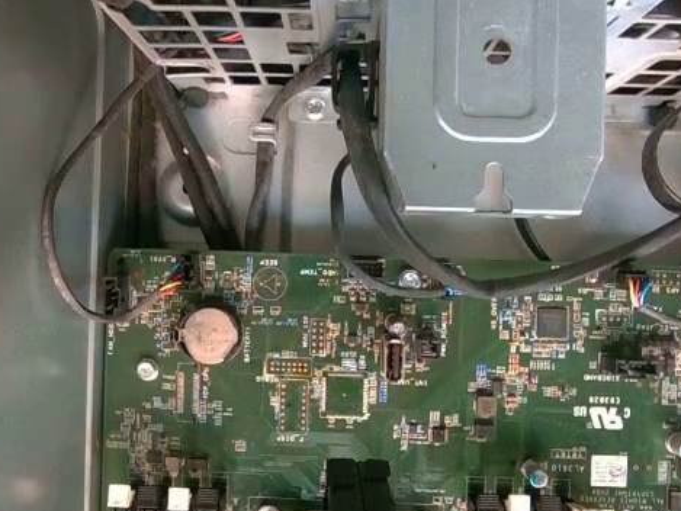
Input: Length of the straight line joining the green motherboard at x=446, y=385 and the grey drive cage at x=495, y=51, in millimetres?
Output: 123 millimetres
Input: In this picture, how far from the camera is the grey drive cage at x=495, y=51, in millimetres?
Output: 128 millimetres
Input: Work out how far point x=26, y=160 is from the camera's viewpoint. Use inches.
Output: 6 inches
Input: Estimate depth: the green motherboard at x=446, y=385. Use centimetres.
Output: 21 centimetres
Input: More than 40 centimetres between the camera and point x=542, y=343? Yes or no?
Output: No
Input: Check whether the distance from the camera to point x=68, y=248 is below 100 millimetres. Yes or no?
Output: No
